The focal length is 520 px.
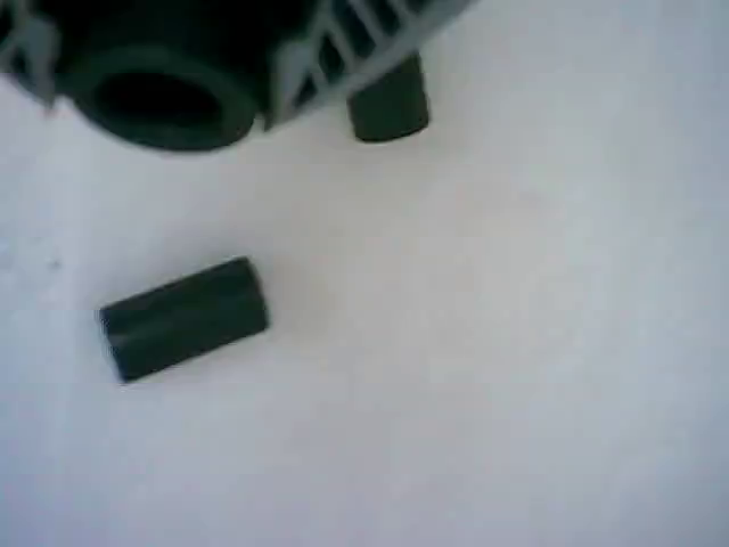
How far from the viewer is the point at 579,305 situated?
0.249m

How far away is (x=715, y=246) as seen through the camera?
0.242 metres

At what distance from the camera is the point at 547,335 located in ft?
0.815

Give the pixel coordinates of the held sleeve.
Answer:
[160, 103]

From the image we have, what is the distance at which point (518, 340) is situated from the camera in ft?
0.822

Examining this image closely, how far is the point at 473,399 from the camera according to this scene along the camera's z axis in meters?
0.247

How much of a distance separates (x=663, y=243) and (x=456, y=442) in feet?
0.450

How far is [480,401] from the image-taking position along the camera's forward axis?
0.808 ft

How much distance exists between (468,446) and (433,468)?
2.0 cm

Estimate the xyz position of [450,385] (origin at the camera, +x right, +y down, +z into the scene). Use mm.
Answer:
(45, 58, 252)

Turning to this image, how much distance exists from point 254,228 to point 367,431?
0.130 m

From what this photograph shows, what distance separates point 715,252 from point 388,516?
195 millimetres

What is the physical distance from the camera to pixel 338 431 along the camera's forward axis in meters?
0.258

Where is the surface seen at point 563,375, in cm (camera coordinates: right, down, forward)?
(9.5, 5.1, 24.1)

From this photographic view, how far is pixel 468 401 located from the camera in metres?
0.248
